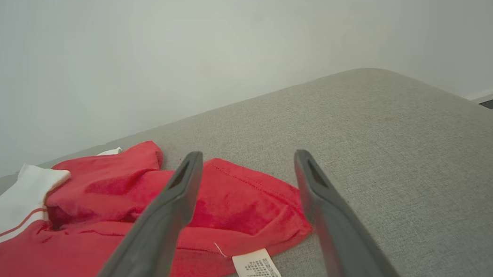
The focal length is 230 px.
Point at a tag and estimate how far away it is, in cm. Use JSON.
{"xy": [256, 265], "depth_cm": 17.2}
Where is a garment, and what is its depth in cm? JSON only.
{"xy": [238, 204], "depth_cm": 20.7}
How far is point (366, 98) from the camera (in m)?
0.353
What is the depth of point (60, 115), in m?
0.607
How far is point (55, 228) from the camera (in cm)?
22.1
